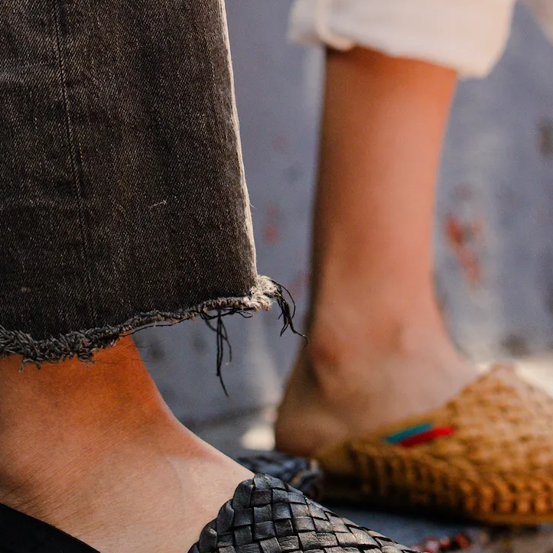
<question>How far does the white pant cuff at (405, 14) lie from the point of view of this shot? Use metres.</question>
<answer>1.24 m</answer>
<question>Please compute the straight-line distance between the spot at (320, 26) and the white pant cuff at (405, 14). Use metres.</question>
<answer>0.05 m</answer>
<question>From the camera, how far is the spot at (320, 26)? Use metres.</question>
<answer>1.26 m</answer>
<question>Is it the case that the tan woven leather shoe at (520, 459) is closer to the camera than the spot at (154, 31)? Write 1 for yes and 0 for no.</question>
<answer>0</answer>
<question>For the log: distance between the tan woven leather shoe at (520, 459) and the spot at (154, 31)? Use metres.</question>
<answer>0.37 m</answer>
<question>Which is closer to where the photo was taken from, the spot at (361, 129) or the spot at (109, 503)?</question>
<answer>The spot at (109, 503)</answer>
